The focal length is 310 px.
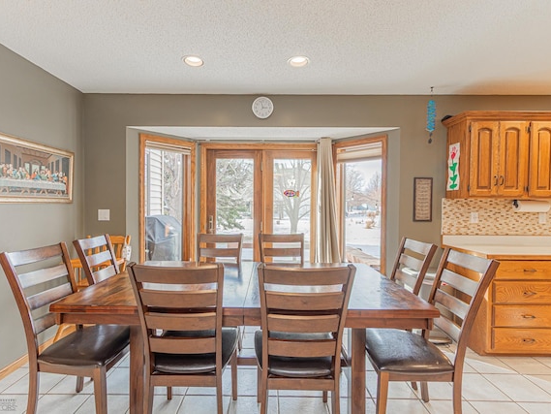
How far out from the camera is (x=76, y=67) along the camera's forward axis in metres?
2.70

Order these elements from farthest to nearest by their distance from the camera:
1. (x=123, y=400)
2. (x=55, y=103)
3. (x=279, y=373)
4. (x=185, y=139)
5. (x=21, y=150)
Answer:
1. (x=185, y=139)
2. (x=55, y=103)
3. (x=21, y=150)
4. (x=123, y=400)
5. (x=279, y=373)

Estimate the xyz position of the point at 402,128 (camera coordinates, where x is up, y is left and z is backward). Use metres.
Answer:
(0.84, -1.36, -3.39)

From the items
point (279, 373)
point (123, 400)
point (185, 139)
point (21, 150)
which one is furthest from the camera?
point (185, 139)

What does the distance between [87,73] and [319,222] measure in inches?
114

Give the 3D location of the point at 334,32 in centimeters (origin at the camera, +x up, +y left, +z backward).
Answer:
(120, -40, -216)

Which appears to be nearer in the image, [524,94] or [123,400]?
[123,400]

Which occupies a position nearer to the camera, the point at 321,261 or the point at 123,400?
the point at 123,400

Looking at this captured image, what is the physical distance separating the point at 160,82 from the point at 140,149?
813 mm

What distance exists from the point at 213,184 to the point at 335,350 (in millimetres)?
2996

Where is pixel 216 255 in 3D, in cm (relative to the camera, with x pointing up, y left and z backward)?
(-43, 53, -279)

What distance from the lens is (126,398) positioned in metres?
2.09

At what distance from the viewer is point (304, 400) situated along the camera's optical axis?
82.6 inches

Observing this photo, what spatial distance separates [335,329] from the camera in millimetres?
1474

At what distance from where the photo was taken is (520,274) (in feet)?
8.85

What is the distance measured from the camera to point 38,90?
8.78ft

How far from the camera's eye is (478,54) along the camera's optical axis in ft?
8.15

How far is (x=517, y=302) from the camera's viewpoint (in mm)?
2702

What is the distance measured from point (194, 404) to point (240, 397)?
31 cm

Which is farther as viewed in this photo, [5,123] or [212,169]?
[212,169]

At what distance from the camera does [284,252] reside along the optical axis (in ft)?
9.27

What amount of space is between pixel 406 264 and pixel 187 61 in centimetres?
234

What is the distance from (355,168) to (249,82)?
1696 mm
